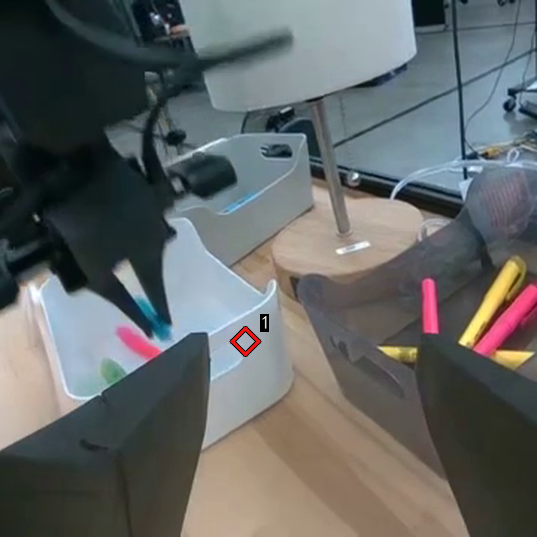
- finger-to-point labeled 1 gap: 183 mm.
